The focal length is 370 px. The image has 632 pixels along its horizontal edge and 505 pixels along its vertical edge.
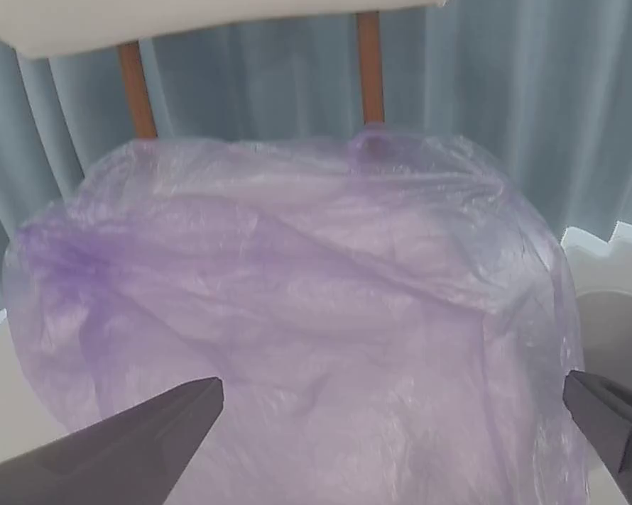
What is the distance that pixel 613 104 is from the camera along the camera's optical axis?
0.640 m

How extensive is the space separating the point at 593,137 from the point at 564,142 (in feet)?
0.254

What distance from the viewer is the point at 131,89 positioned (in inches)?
17.38

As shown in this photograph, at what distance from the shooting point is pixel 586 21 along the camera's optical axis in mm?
520

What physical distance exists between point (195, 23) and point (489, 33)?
52.6 centimetres

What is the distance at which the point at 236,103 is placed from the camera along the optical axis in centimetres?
63.4

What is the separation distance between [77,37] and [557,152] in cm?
90.3

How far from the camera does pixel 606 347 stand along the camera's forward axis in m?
0.540

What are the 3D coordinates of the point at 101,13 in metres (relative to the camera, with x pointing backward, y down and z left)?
(-0.337, -0.254, 0.253)

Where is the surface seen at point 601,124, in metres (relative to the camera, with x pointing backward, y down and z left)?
(-0.650, -0.285, -0.654)

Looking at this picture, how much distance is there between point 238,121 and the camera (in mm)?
663

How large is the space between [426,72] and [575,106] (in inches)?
13.93

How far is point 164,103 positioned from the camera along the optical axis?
0.528 meters

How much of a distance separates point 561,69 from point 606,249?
574 millimetres

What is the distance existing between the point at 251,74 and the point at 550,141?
66.0 cm

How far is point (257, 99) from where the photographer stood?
0.617 metres

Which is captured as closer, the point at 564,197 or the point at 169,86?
the point at 169,86

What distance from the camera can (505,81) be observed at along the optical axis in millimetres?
613

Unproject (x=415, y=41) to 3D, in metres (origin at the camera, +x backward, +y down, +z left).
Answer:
(-0.593, -0.391, -0.174)
